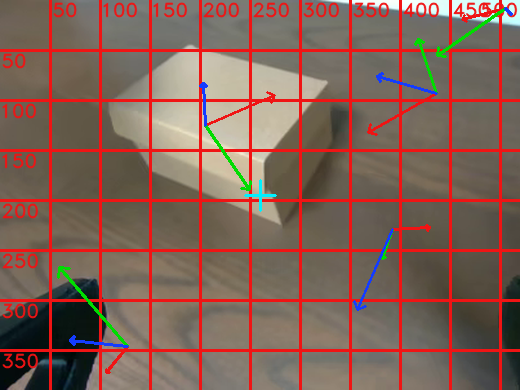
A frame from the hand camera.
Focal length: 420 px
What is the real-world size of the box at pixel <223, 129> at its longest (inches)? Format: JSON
{"estimate_in": 8.9}

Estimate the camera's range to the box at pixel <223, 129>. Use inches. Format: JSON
{"estimate_in": 15.8}

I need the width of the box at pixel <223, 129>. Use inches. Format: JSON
{"estimate_in": 6.3}

